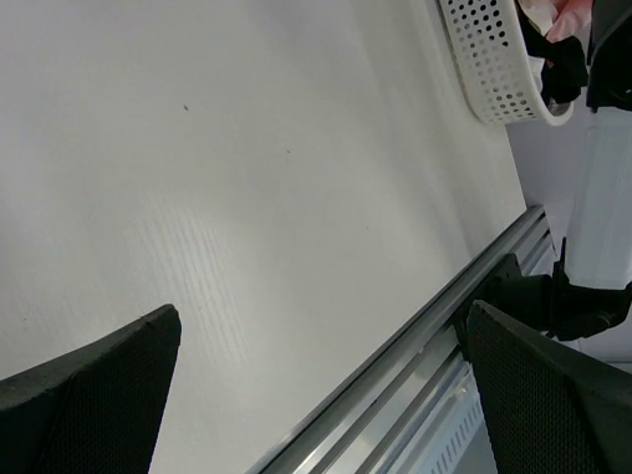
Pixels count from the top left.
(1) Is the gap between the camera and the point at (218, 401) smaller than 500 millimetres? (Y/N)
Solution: Y.
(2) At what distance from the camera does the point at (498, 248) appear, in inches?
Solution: 24.1 inches.
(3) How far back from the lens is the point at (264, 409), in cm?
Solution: 29.2 centimetres.
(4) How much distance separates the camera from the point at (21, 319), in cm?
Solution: 20.3 centimetres.
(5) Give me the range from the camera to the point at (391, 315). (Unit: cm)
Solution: 41.1 centimetres.
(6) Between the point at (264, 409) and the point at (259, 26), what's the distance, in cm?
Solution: 25.6 centimetres.
